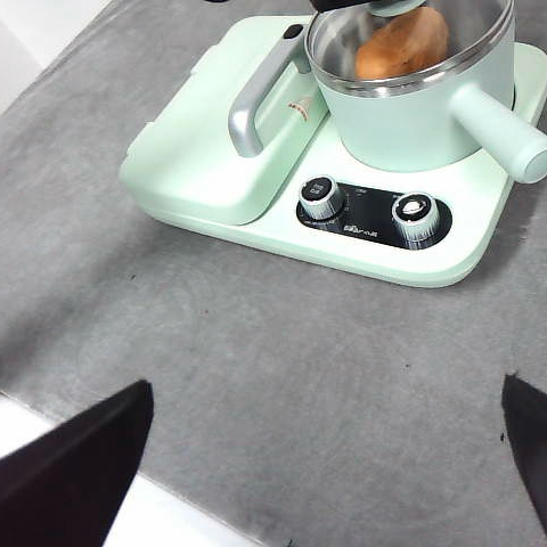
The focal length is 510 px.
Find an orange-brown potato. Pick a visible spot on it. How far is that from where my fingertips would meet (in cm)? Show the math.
Where the fingertips would meet: at (331, 395), depth ≈ 12.3 cm
Orange-brown potato: at (400, 47), depth ≈ 38.5 cm
Forward = object depth - fingertip depth = 38.5 - 12.3 = 26.2 cm
Right of the fingertips ≈ 5.4 cm
Down from the fingertips ≈ -19.8 cm
Straight-line distance = sqrt(forward^2 + right^2 + down^2) = sqrt(26.2^2 + 5.4^2 + (-19.8)^2) = 33.3 cm
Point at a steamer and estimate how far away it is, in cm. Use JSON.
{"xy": [409, 108], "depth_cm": 36.7}
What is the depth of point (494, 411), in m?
0.354
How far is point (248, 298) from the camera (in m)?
0.476
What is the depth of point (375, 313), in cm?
42.5
